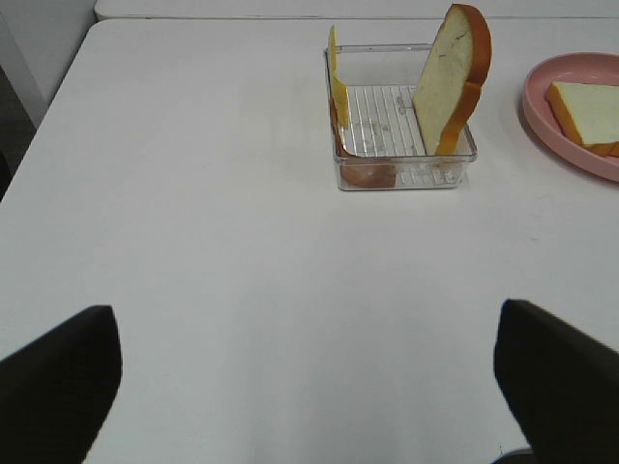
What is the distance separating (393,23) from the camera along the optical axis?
26.98 inches

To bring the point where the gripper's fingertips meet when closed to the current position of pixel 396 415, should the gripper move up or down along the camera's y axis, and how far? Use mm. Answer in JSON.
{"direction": "down", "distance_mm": 112}

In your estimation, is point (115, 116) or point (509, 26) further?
point (509, 26)

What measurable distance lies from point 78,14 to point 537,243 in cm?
63.3

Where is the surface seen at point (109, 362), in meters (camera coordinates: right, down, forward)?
(-0.047, 0.036, 0.114)

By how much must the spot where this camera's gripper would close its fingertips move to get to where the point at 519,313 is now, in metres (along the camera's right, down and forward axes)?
(0.049, -0.008, -0.011)

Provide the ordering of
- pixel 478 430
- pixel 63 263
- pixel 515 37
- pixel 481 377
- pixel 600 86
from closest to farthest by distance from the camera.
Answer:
pixel 478 430 < pixel 481 377 < pixel 63 263 < pixel 600 86 < pixel 515 37

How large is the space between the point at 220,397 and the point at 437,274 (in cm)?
20.5

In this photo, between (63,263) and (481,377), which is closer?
(481,377)

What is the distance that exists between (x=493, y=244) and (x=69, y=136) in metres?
0.450

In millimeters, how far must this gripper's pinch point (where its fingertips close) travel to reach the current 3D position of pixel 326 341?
261

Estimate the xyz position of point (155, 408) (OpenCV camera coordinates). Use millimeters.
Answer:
(-107, 139, 339)

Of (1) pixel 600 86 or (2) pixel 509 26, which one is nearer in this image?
(1) pixel 600 86

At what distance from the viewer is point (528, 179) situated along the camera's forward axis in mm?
491

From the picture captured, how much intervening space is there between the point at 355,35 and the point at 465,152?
0.958 feet

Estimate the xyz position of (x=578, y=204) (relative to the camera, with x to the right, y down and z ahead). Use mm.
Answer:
(264, -6, 469)

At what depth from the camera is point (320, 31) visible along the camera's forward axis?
0.670 m

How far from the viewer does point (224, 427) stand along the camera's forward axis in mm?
331

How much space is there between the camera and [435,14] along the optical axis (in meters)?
0.700

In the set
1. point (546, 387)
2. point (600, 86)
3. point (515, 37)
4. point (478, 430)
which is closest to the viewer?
point (546, 387)

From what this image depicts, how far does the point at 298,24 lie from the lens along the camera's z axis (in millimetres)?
681

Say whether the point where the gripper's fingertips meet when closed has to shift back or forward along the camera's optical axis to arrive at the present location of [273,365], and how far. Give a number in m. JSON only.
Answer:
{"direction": "forward", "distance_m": 0.239}

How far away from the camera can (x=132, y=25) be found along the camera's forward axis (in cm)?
67.2

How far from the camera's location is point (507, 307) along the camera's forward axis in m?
0.116

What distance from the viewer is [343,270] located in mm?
416

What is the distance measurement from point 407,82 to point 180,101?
0.278 metres

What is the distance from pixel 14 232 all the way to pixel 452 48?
0.440 m
